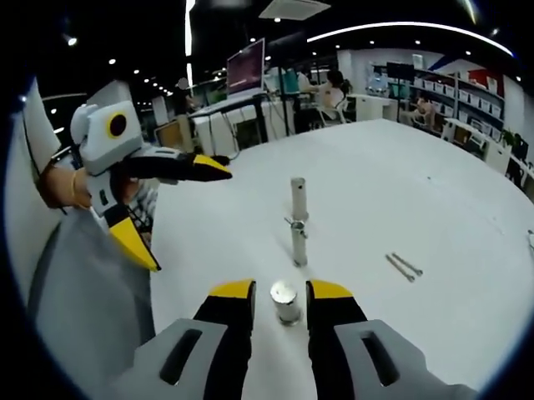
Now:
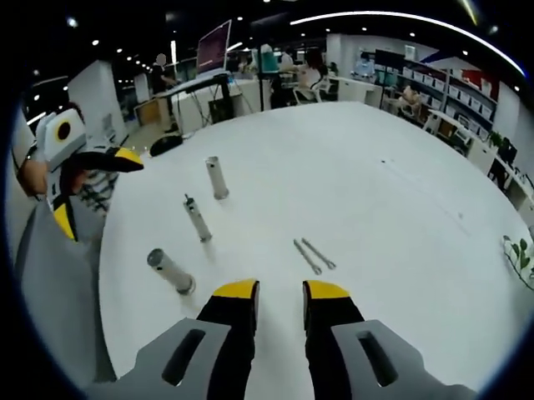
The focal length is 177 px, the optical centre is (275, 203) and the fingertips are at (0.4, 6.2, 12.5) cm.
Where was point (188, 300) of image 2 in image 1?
[292, 330]
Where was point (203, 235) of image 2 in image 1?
[299, 259]
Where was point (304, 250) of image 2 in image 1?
[396, 263]
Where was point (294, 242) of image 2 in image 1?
[386, 256]
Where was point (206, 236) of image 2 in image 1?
[303, 260]
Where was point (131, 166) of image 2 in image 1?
[214, 174]
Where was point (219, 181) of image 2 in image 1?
[302, 203]
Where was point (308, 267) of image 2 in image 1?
[402, 277]
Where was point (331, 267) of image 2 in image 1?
[419, 275]
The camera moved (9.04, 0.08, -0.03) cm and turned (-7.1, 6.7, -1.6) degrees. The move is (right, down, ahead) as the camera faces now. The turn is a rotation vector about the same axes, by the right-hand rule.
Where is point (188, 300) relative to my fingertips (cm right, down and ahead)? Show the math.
Match in image 1: (292, 330)
Lens distortion: too large to triangulate
Depth ≈ 15.1 cm
Right of the camera ≈ -9.2 cm
Down from the camera ≈ 10.3 cm
From the fingertips = (right, down, depth) − fingertips = (-9.2, 10.3, 15.1) − (0.4, 6.2, 12.5) = (-9.6, 4.1, 2.6) cm
Would the fingertips close on that exact spot? no
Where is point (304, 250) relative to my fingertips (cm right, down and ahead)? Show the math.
Match in image 1: (396, 263)
Lens distortion: too large to triangulate
Depth ≈ 19.4 cm
Right of the camera ≈ 3.3 cm
Down from the camera ≈ 5.3 cm
From the fingertips = (right, down, depth) − fingertips = (3.3, 5.3, 19.4) − (0.4, 6.2, 12.5) = (2.9, -0.9, 6.9) cm
Would the fingertips close on that exact spot? no
